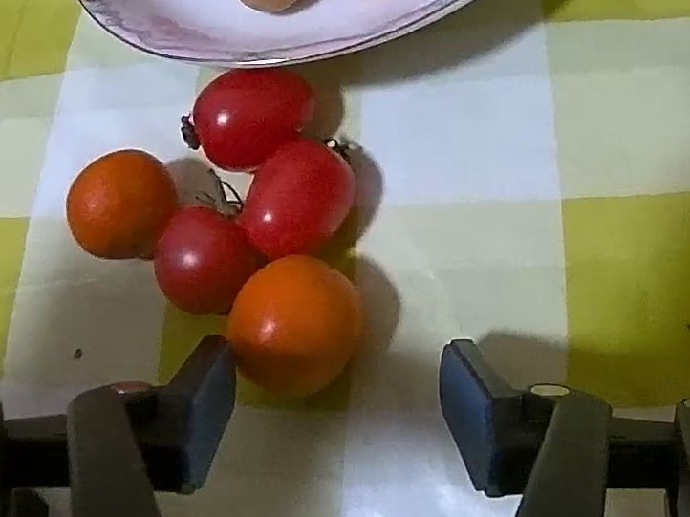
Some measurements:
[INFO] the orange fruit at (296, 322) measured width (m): 0.031
